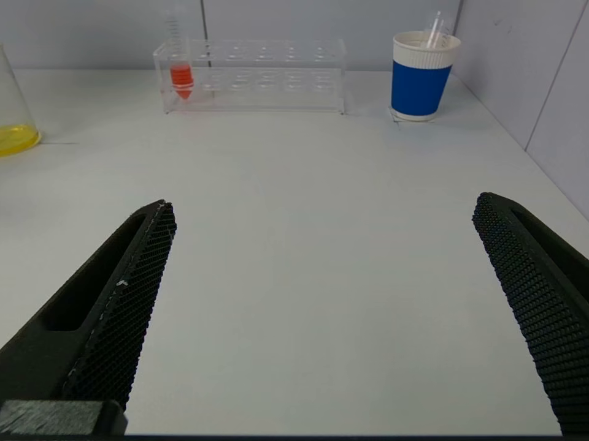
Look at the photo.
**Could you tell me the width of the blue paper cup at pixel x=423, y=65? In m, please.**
0.063 meters.

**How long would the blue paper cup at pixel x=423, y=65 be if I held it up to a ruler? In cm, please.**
11.1 centimeters.

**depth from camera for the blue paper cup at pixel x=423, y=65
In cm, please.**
45.2 centimeters.

